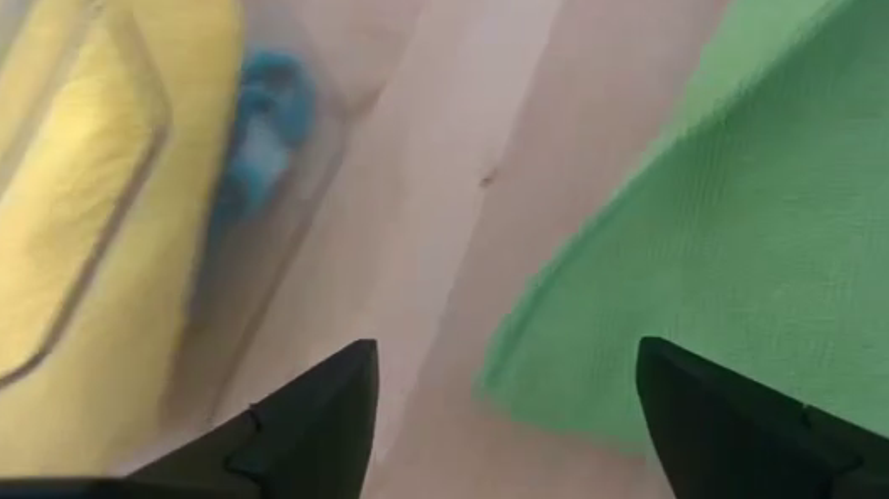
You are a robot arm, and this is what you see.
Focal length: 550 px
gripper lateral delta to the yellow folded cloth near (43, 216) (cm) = left by 10.3
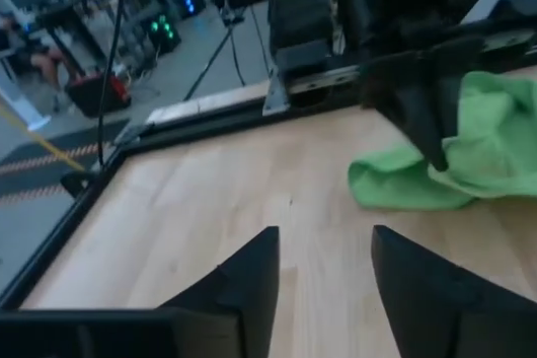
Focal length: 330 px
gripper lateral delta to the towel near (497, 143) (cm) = right by 19.1
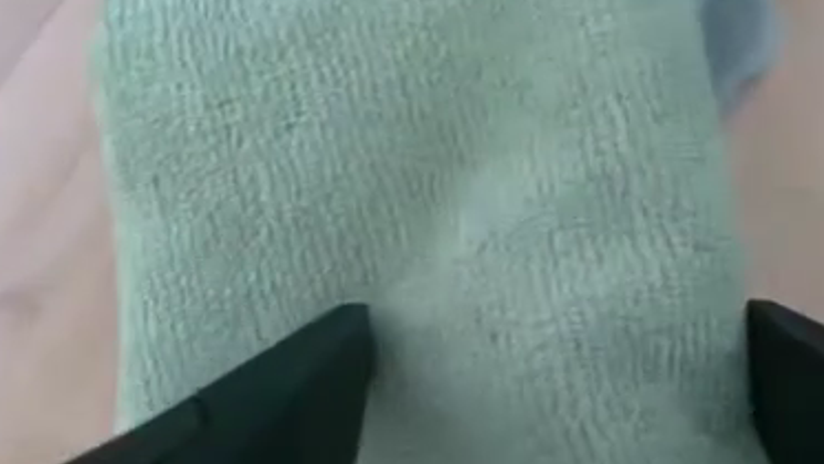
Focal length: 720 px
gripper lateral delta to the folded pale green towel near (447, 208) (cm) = left by 1.7
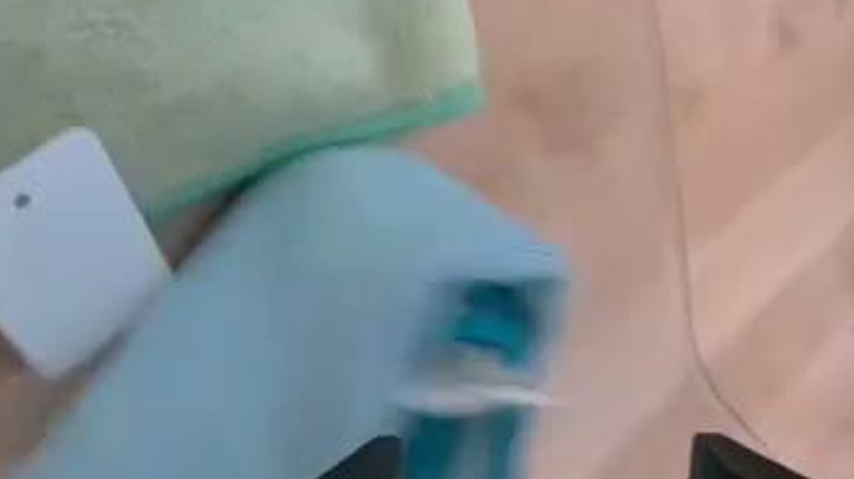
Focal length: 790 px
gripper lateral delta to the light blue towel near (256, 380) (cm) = left by 5.5
